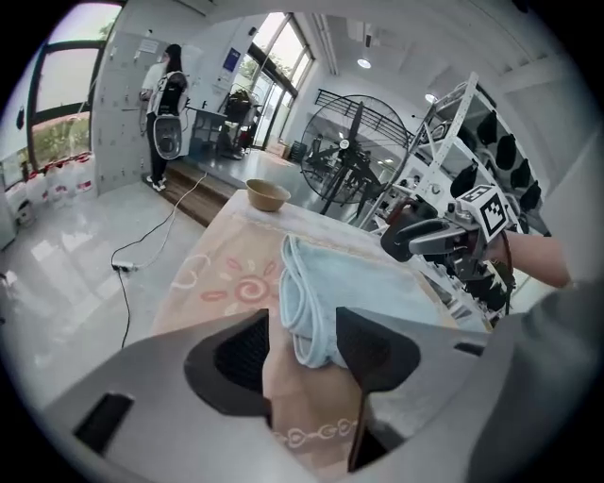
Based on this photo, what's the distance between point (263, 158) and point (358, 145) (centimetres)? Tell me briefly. In the real scene, point (263, 158) and point (358, 145) are separated by 350.3cm, point to point.
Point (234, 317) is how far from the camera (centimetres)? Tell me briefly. The z-distance from the camera to point (234, 317) is 7.0cm.
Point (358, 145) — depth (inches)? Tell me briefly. Point (358, 145) appears at a camera distance of 32.9in.
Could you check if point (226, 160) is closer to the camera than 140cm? No
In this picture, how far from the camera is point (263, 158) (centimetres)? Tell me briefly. The estimated depth of point (263, 158) from the camera is 357.0cm.
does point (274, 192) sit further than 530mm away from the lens No
